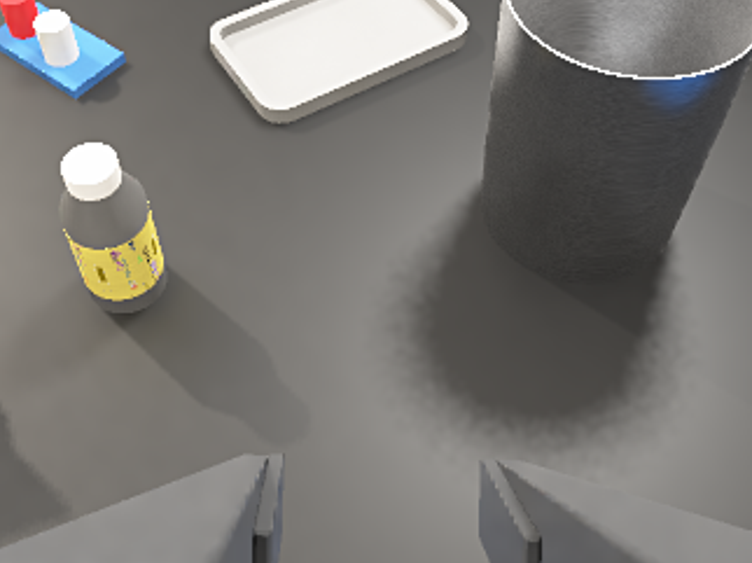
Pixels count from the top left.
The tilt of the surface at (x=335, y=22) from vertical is 90 degrees.
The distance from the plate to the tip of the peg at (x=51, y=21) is 32 mm.
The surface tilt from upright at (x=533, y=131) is 1 degree.
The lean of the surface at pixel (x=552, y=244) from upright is 2 degrees.
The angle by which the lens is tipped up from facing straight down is 35 degrees.
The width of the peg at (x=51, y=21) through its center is 25 mm.
